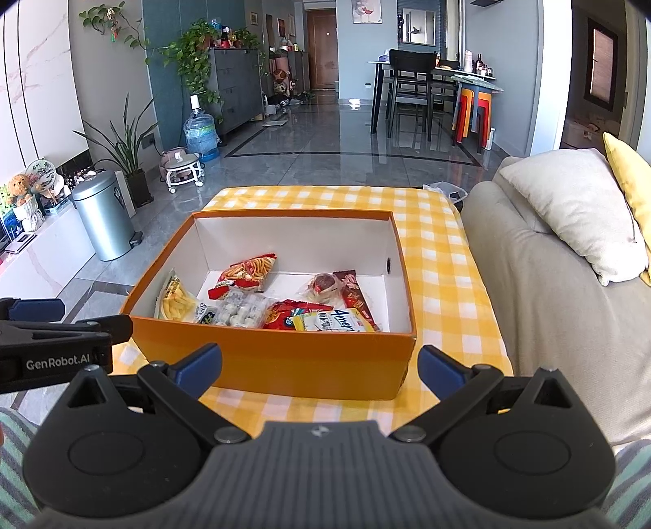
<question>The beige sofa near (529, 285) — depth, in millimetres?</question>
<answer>512 millimetres or so.</answer>
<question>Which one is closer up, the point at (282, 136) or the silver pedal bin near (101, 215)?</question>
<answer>The silver pedal bin near (101, 215) is closer.</answer>
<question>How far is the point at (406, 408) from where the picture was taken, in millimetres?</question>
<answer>Somewhere near 301 millimetres.</answer>
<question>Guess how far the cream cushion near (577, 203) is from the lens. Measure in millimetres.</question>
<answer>Its depth is about 477 millimetres.</answer>
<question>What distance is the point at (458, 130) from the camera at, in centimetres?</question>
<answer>Depth: 229.6 centimetres.</answer>
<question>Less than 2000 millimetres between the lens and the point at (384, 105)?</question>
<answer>no</answer>
